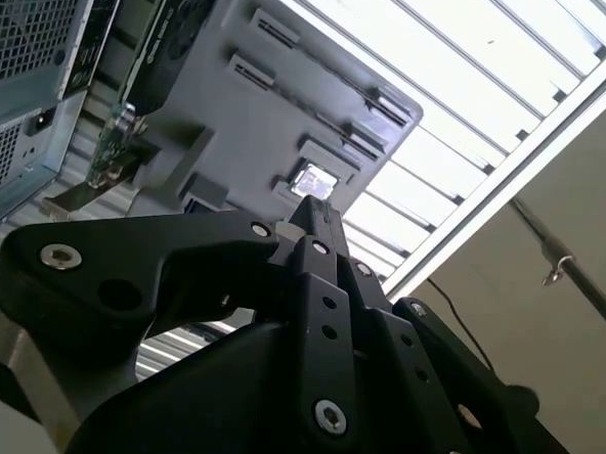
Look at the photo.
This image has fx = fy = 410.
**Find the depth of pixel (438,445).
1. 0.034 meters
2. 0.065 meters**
2. 0.065 meters

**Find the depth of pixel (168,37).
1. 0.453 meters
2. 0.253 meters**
2. 0.253 meters

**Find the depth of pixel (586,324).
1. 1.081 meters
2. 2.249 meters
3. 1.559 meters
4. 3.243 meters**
3. 1.559 meters

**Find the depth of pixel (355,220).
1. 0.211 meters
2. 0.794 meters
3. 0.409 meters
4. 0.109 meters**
3. 0.409 meters

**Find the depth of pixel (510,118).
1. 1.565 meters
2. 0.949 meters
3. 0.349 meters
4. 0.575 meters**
3. 0.349 meters

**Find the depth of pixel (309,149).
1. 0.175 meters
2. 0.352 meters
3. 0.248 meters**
2. 0.352 meters

